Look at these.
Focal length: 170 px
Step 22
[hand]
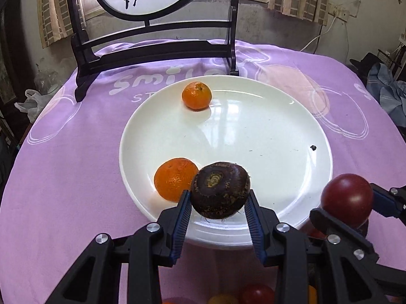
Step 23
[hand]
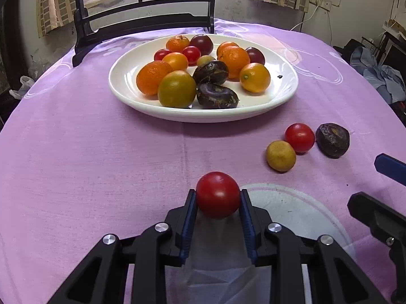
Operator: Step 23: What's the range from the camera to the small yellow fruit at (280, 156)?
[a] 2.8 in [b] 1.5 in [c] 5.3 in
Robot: c
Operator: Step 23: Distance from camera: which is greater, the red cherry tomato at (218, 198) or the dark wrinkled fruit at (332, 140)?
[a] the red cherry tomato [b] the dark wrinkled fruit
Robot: b
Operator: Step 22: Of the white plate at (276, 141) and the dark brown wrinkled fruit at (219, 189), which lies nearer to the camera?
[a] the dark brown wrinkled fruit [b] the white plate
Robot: a
